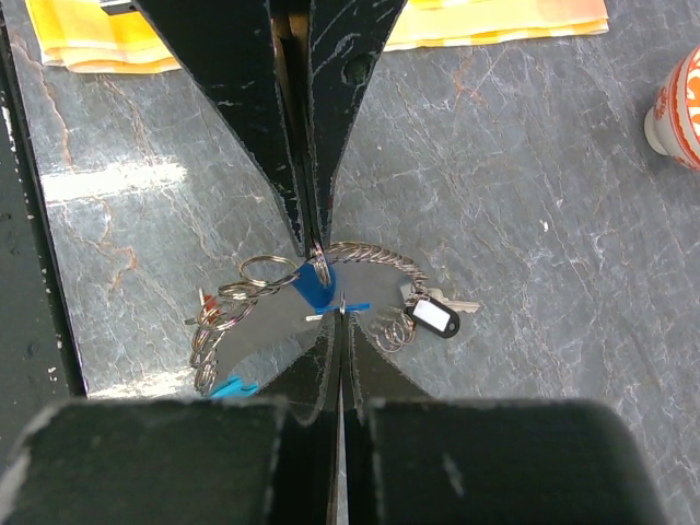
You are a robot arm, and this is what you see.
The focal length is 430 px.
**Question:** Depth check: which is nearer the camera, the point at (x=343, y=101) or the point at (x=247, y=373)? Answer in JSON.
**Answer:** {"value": "point at (x=343, y=101)"}

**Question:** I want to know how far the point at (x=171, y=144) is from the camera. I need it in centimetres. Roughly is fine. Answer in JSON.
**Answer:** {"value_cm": 27}

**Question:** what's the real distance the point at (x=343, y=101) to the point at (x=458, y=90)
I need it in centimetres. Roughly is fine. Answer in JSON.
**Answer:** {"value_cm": 27}

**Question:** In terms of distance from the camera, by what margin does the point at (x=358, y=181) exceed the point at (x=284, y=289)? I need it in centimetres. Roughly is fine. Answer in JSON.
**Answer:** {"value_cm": 15}

